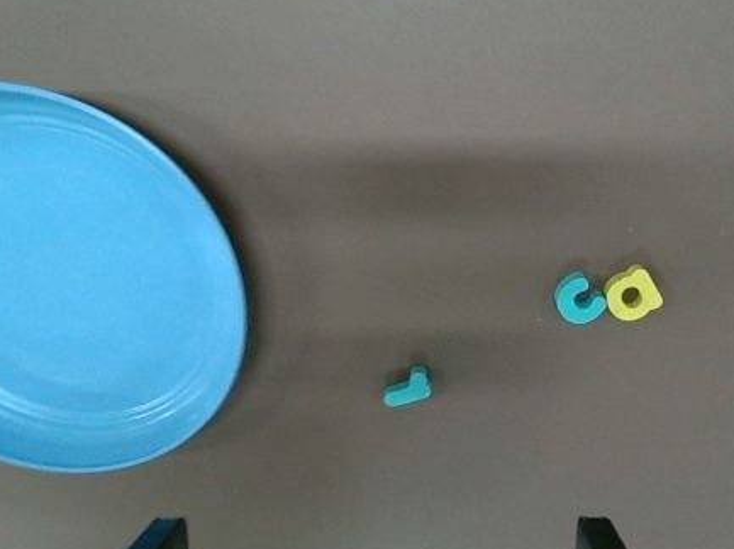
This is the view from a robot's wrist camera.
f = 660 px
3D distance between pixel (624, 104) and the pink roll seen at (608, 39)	no pink roll visible
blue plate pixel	(48, 278)
